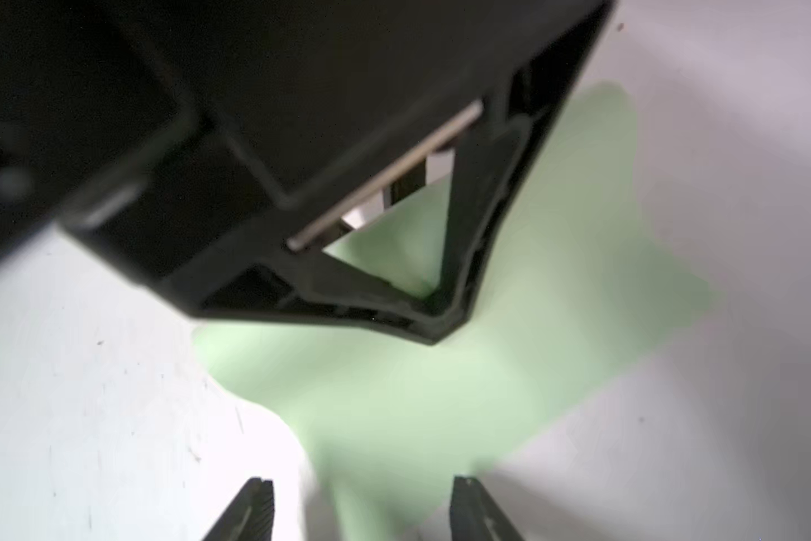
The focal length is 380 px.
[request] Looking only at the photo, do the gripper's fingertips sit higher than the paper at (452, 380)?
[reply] no
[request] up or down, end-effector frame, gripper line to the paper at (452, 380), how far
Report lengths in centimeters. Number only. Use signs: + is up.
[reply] 1.5
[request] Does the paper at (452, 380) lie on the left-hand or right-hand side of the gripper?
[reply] right
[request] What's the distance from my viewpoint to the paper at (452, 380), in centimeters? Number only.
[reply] 11.0
